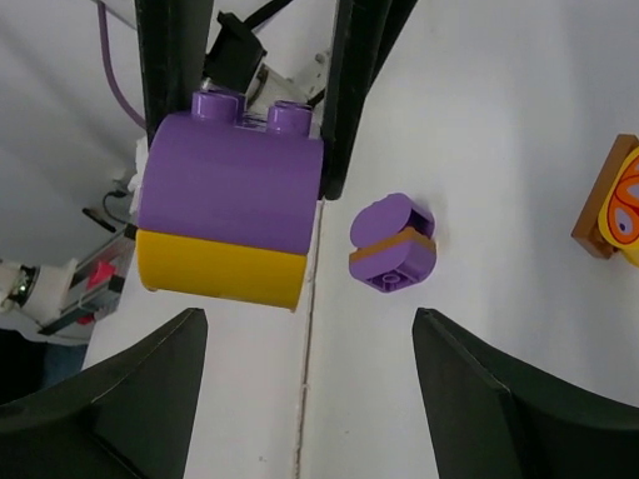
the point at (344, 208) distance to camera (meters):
0.489
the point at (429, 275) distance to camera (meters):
0.373
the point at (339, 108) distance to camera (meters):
0.106
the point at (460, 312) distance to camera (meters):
0.339
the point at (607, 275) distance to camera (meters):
0.277
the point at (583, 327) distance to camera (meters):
0.275
